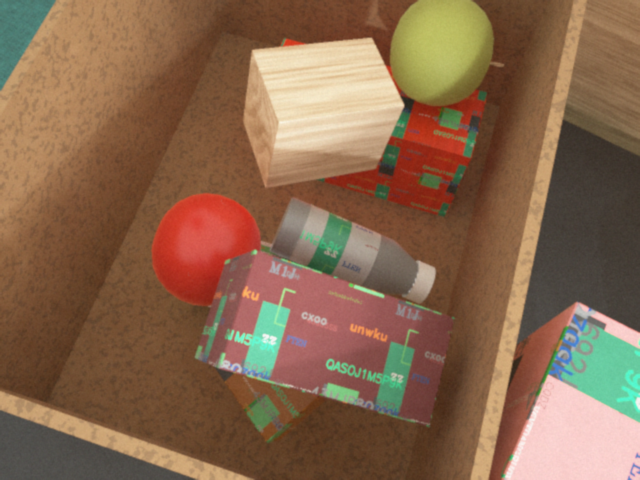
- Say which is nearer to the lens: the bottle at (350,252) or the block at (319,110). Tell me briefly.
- Closer: the block
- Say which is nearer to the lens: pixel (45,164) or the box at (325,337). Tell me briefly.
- Closer: the box at (325,337)
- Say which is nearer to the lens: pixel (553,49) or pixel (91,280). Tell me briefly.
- Closer: pixel (553,49)
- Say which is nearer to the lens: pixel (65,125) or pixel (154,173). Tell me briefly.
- Closer: pixel (65,125)
